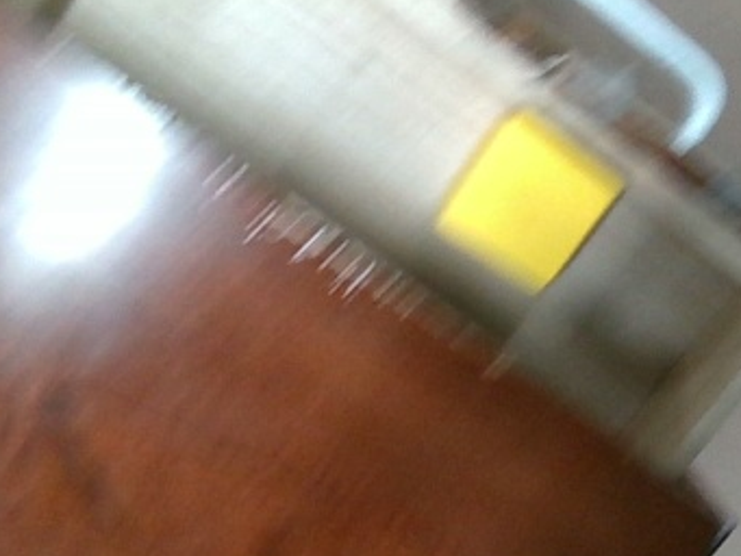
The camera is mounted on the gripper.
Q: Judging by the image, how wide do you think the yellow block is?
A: approximately 5.3 cm
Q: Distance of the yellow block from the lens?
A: approximately 32.1 cm
